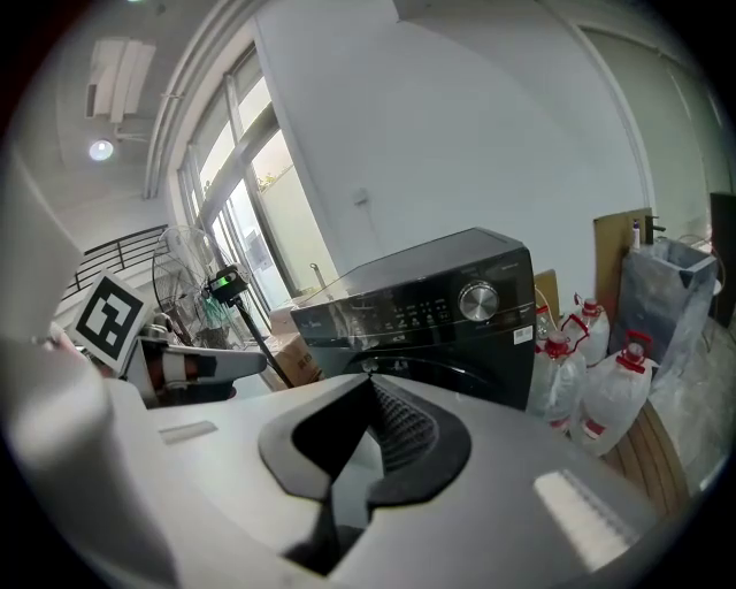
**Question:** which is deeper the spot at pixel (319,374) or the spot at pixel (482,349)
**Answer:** The spot at pixel (319,374).

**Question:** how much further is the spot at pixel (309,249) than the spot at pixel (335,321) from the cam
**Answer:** 117.1 centimeters.

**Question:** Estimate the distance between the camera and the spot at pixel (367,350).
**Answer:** 39.5 centimeters.

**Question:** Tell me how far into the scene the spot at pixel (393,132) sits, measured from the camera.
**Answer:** 77.2 centimeters.

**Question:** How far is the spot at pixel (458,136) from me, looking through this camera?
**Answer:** 66.6 centimeters.

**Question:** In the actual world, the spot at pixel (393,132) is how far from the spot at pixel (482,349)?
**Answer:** 110.6 centimeters.

